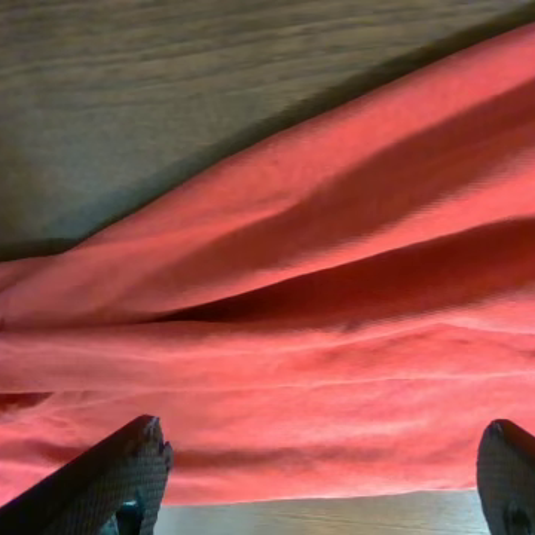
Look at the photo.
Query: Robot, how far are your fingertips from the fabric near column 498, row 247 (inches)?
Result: 4.6
